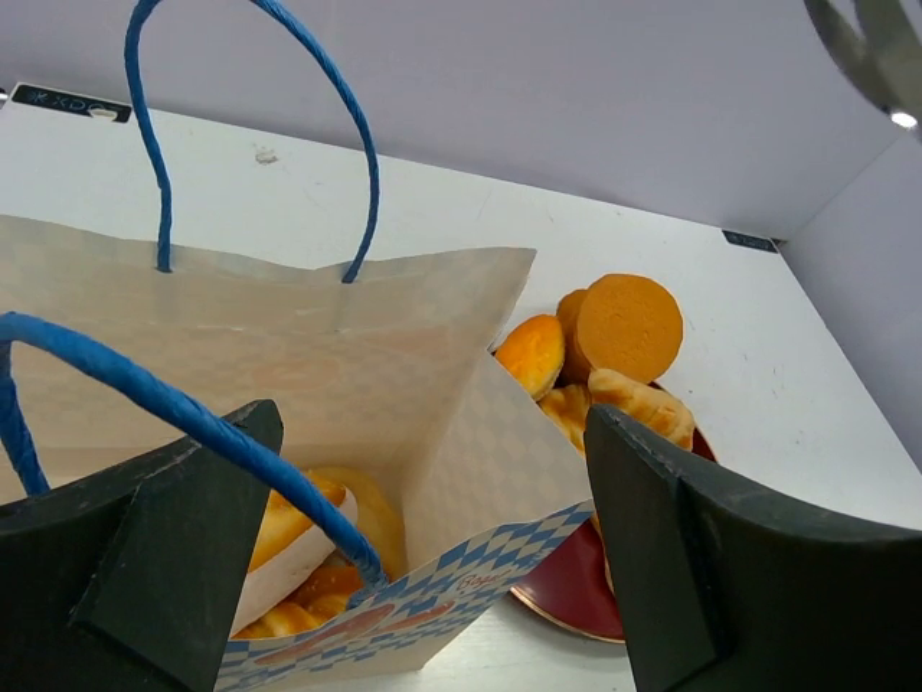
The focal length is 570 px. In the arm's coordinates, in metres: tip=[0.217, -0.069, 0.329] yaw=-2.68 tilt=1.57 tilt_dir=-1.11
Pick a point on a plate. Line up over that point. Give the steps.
Plate: at (565, 590)
Going straight down, the gripper lands at: (286, 655)
Offset right in the picture: about 0.218 m
Offset up in the picture: about 0.063 m
Picture right, in the arm's axes = (cos(yaw), sin(yaw)) = (cos(-2.68), sin(-2.68)) = (-0.895, -0.445)
Picture up, in the arm's axes = (-sin(yaw), cos(yaw)) = (0.445, -0.895)
Move = offset right * picture right + offset up * picture up = 0.218 * (-0.895, -0.445) + 0.063 * (0.445, -0.895) = (-0.167, -0.153) m
Goal = tip + move = (0.217, -0.069) + (-0.167, -0.153) = (0.050, -0.222) m
Length of the move = sqrt((-0.167)^2 + (-0.153)^2) = 0.226 m
Lined up to begin with (within 0.02 m)? 0.226 >= 0.02, so no
